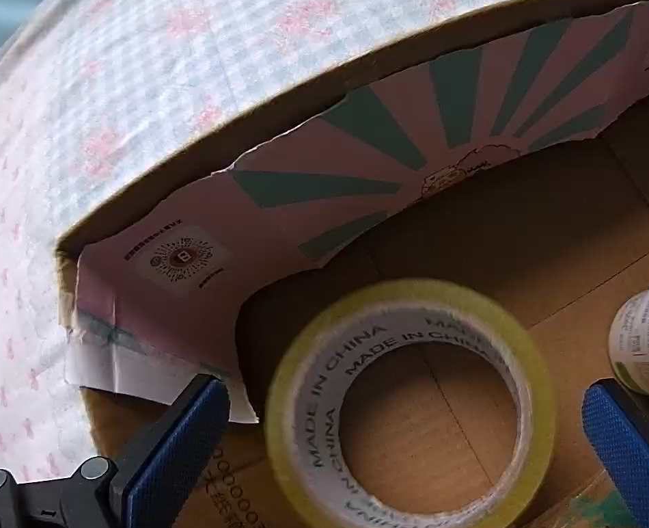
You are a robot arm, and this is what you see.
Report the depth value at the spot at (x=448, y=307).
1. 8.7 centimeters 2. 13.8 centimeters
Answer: 2
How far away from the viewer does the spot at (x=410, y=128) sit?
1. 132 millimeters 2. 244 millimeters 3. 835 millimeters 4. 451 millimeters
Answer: 1
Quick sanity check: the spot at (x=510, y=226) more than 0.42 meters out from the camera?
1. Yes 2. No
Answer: 2
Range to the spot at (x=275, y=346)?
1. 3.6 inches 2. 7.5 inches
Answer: 2
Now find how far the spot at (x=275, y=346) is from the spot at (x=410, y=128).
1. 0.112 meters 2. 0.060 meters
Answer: 1
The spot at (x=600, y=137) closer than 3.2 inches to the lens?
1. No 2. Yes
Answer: 1
